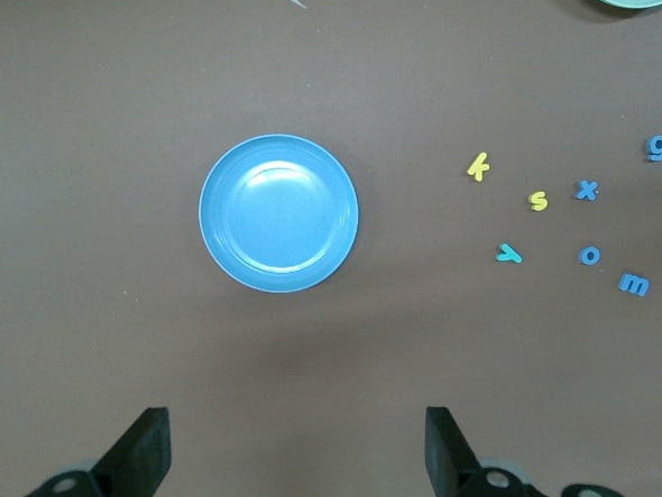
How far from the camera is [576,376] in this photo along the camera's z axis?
61.7 cm

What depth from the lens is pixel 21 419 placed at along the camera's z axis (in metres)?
0.59

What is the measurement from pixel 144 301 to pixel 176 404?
152 millimetres

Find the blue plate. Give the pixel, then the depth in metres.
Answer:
[278, 212], 0.560 metres

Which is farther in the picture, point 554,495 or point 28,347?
point 554,495

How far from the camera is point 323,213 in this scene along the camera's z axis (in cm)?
56.1

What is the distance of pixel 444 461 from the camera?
12.3 cm

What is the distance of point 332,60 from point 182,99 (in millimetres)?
194

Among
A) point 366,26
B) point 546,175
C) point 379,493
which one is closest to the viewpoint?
point 366,26

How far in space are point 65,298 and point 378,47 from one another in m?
0.52

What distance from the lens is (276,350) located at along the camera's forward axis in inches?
23.30

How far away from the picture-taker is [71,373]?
58.3cm

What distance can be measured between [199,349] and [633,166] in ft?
2.07

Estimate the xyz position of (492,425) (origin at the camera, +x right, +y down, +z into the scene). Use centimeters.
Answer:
(23.2, 25.5, 62.2)

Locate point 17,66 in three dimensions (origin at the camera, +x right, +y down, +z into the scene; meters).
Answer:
(-0.384, -0.223, 0.526)

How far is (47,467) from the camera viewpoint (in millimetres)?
602

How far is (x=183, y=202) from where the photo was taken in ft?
1.83

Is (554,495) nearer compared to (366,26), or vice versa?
(366,26)
